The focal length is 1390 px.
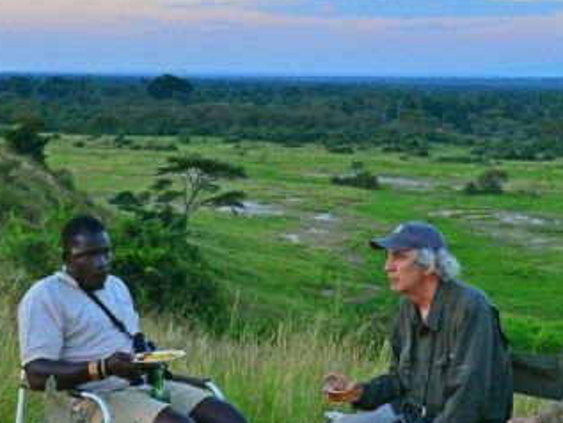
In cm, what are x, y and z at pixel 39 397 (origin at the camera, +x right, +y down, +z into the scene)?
(-94, 72, 542)

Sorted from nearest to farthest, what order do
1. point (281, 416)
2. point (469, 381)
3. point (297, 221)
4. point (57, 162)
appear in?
point (469, 381)
point (281, 416)
point (297, 221)
point (57, 162)

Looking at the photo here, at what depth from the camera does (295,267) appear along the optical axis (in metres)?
37.2

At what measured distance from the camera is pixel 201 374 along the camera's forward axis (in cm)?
708

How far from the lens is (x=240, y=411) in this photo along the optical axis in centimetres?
572

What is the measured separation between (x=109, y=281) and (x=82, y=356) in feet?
1.28

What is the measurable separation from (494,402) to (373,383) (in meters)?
0.54

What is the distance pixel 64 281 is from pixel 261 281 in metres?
27.2

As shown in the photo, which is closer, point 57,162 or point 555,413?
point 555,413

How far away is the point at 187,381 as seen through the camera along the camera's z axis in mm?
5707

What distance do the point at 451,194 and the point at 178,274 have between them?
143 feet

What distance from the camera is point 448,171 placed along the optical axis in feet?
246

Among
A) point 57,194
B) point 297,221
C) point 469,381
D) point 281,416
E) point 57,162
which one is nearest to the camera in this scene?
point 469,381

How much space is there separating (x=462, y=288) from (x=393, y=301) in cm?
2789

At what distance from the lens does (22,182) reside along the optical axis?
122ft

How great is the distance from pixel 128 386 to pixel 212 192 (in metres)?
39.6

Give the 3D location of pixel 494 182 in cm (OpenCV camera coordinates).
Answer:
(985, -135, 6428)

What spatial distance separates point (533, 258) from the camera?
4369 centimetres

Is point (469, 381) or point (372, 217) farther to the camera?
point (372, 217)

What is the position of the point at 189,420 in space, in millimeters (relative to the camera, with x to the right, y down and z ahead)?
(-343, 775, 5150)

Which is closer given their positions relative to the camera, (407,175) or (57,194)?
(57,194)

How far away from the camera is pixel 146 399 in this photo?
5325mm

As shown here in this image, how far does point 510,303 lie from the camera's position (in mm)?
36404
